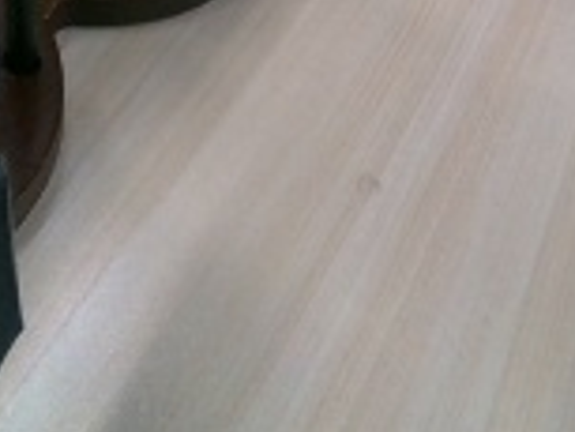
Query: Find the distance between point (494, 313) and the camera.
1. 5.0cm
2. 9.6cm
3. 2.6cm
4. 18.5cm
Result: 4
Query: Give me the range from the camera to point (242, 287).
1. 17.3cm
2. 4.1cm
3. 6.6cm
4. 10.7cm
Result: 1
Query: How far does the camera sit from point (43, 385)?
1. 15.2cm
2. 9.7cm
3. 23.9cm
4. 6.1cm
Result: 1
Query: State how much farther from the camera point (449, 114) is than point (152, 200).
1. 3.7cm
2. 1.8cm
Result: 1
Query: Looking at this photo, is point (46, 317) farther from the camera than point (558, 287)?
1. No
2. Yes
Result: 1
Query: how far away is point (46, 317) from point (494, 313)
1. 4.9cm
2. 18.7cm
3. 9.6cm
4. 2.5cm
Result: 3
